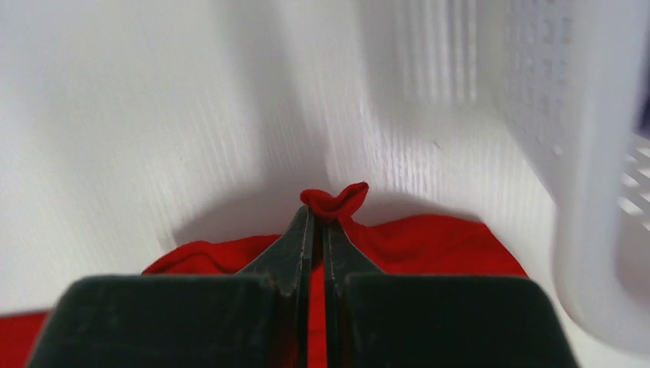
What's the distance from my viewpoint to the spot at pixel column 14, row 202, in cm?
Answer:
Roughly 17.6 cm
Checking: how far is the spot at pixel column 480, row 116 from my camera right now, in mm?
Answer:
Roughly 170 mm
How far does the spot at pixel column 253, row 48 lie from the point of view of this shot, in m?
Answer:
Roughly 0.154 m
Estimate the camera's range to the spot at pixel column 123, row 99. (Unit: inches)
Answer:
Roughly 6.3 in
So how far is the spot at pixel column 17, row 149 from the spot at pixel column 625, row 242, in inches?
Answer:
Roughly 13.3 in
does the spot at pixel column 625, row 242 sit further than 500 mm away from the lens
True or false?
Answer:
False
